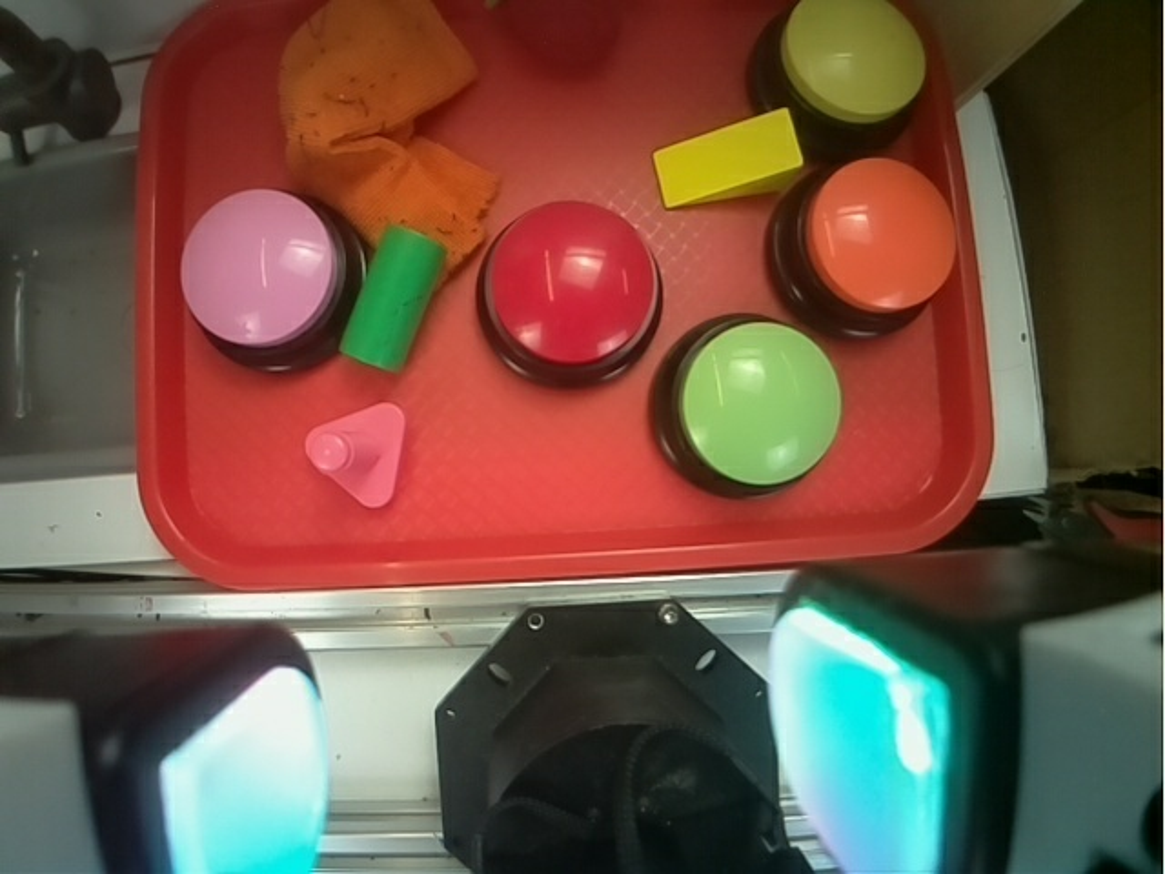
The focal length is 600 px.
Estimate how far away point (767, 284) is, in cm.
30.3
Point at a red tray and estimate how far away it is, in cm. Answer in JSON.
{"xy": [548, 518], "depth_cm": 29.4}
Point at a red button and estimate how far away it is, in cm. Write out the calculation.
Location: (570, 288)
Opposite edges: (569, 201), (569, 385)
Apparent size = 385 - 201 = 184 px
Actual size ~ 8.3 cm
Distance = focal length * actual size / apparent size = 600 * 8.3 / 184 = 27.1 cm
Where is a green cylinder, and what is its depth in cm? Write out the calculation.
Location: (394, 295)
Opposite edges: (366, 365), (421, 234)
Apparent size = sqrt((421 - 366)**2 + (365 - 234)**2) = 142 px
Actual size ~ 6.3 cm
Distance = focal length * actual size / apparent size = 600 * 6.3 / 142 = 26.6 cm
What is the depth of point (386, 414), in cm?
28.1
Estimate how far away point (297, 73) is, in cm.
26.3
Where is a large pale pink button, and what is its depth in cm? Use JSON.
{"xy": [266, 274], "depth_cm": 26.0}
